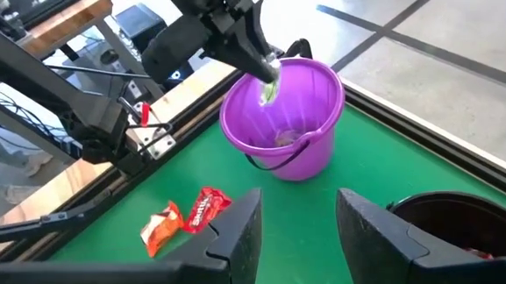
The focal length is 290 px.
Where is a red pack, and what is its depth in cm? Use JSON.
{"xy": [213, 202], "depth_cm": 45.9}
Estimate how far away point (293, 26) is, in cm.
218.4
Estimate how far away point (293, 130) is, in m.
0.503
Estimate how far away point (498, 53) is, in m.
1.538
